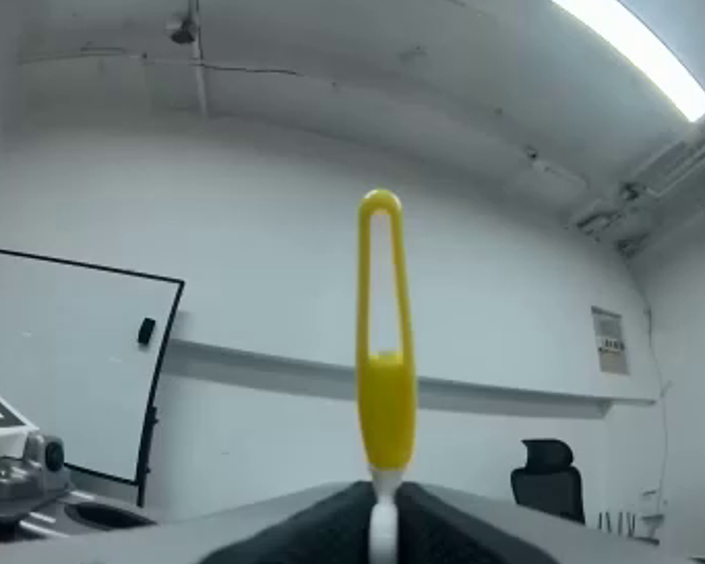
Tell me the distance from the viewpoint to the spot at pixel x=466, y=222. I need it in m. 2.22
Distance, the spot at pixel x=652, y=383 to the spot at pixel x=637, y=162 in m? 2.04
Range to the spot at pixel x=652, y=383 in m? 2.01
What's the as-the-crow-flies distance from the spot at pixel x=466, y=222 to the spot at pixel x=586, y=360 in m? 1.43
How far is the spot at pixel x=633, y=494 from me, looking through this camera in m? 1.56
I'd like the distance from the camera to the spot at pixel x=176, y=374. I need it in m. 1.48
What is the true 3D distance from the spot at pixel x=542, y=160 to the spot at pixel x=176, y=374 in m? 2.70
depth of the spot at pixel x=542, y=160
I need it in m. 1.97
